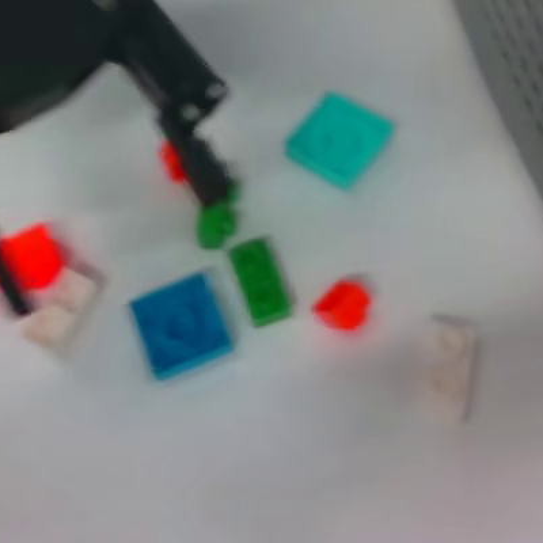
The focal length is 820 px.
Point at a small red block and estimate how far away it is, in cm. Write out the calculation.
Pixel: (344, 306)
Edges: (329, 324), (364, 288)
Apparent size = √((364 - 329)² + (324 - 288)²) = 50 px
Physical size ≈ 1.8 cm
Depth = focal length × physical size / apparent size = 820 × 1.8 / 50 = 29.5 cm
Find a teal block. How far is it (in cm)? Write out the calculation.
Pixel: (341, 139)
Edges: (305, 119), (373, 159)
Apparent size = √((373 - 305)² + (159 - 119)²) = 79 px
Physical size ≈ 3.3 cm
Depth = focal length × physical size / apparent size = 820 × 3.3 / 79 = 34.3 cm
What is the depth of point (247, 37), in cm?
37.1
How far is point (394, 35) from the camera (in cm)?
35.8
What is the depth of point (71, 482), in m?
0.299
